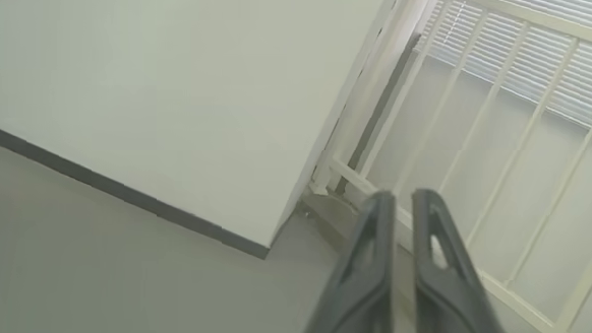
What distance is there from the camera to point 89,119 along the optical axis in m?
1.49

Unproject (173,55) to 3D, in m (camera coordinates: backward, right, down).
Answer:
(-1.433, -0.320, -0.301)

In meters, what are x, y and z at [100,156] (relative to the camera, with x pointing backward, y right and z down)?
(-1.502, -0.519, -0.028)

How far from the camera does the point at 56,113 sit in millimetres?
1489

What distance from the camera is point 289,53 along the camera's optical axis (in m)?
1.41

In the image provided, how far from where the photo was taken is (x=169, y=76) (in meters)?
1.45

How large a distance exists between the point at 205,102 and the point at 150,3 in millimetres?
292

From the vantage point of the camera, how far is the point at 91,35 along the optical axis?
1440mm

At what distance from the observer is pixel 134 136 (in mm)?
1485

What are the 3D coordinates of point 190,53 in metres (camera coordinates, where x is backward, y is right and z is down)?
(-1.428, -0.275, -0.307)

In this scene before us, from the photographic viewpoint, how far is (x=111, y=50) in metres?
1.44

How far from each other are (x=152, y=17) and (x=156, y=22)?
1.6 centimetres

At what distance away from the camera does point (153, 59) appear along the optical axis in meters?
1.44

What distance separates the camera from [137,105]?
1.47 meters

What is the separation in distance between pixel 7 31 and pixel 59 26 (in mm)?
129
